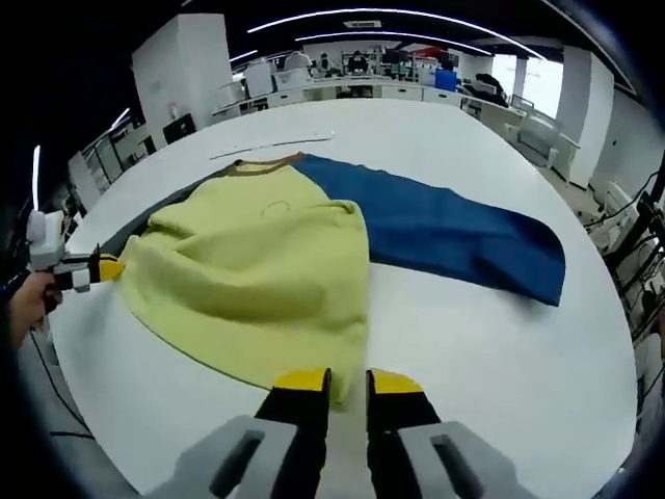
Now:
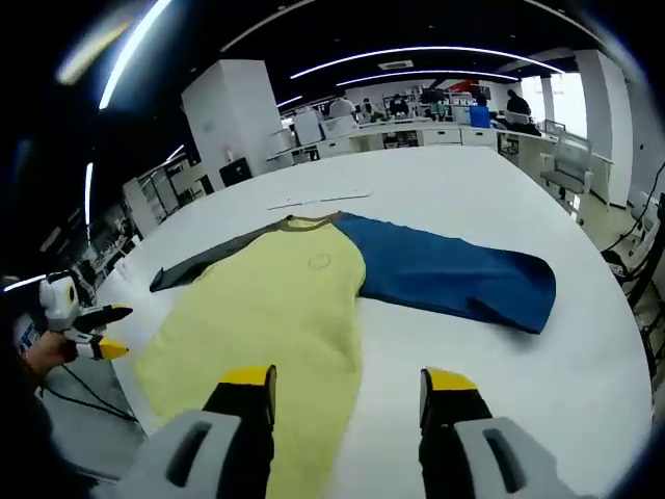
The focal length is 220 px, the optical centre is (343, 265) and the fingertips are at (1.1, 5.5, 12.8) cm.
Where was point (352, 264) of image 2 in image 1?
[320, 213]
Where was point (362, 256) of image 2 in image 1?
[331, 202]
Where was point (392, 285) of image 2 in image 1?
[375, 239]
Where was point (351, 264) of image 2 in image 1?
[318, 213]
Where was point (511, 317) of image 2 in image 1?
[524, 284]
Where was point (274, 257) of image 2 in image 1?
[221, 205]
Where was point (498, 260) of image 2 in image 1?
[497, 218]
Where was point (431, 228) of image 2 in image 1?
[412, 176]
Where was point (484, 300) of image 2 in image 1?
[494, 262]
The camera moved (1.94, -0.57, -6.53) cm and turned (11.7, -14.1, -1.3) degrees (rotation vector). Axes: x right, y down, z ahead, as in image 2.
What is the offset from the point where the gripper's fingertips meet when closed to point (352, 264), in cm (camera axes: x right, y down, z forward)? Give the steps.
Match in image 1: (320, 213)
Lens distortion: small
With the camera's turn undone = (320, 213) rotated by (-11.7, 14.1, 1.3) degrees = (375, 259)
Parallax in x = 375 - 352 = 23 px
Pixels from centre = 375 - 343 = 32 px
Depth = (focal length * move right - pixels from centre * move ahead) / parallax = (220 * 1.94 - 32 * (-6.53)) / 23 = (426.8 - (-208.96)) / 23 = 635.76 / 23 = 27.6 cm
Right of the camera = (x - centre x) * depth / focal length = (352 - 343) * 27.6 / 220 = 1.1 cm
Down from the camera = (y - centre y) * depth / focal length = (264 - 265) * 27.6 / 220 = -0.1 cm
Offset = (right, down, depth) - fingertips = (1.1, -0.1, 27.6) - (1.1, 5.5, 12.8) = (0.0, -5.6, 14.8) cm
If I closed now, would that point be between the fingertips? no
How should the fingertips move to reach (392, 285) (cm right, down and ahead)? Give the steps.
Match in image 1: (375, 239)
Lens distortion: small
With the camera's turn undone = (375, 239) rotated by (-11.7, 14.1, 1.3) degrees = (434, 286)
Parallax in x = 434 - 392 = 42 px
Pixels from centre = 434 - 343 = 91 px
Depth = (focal length * move right - pixels from centre * move ahead) / parallax = (220 * 1.94 - 91 * (-6.53)) / 42 = (426.8 - (-594.23)) / 42 = 1021.03 / 42 = 24.3 cm
Right of the camera ~ 5.6 cm
Down from the camera ~ 2.2 cm
Offset = (right, down, depth) - fingertips = (5.6, 2.2, 24.3) - (1.1, 5.5, 12.8) = (4.5, -3.3, 11.5) cm
If I closed now, would that point be between the fingertips? no
